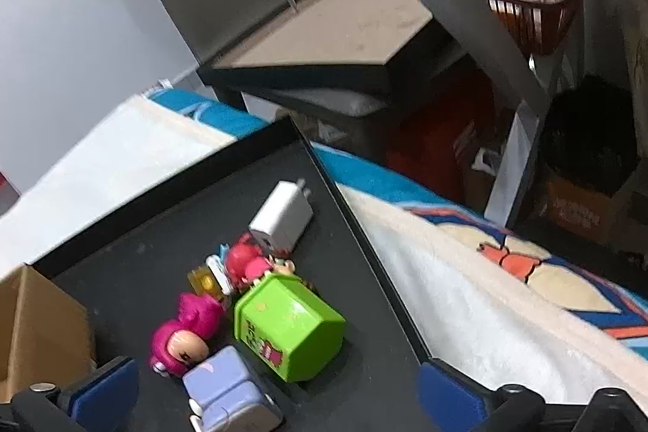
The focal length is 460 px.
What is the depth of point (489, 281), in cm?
25.8
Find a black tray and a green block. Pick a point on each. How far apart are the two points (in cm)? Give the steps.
Black tray: pixel (354, 425), depth ≈ 24.8 cm
Green block: pixel (283, 321), depth ≈ 25.6 cm
Difference in the image plane ≈ 7.4 cm
Depth difference = 25.6 − 24.8 = 0.8 cm
Total distance = √(difference in the image plane² + depth difference²) = √(7.4² + 0.8²) = 7.4 cm
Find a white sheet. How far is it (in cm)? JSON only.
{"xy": [486, 323], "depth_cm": 24.3}
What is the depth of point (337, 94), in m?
0.49
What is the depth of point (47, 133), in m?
1.45
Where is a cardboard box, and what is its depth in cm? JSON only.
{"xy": [22, 332], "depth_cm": 26.7}
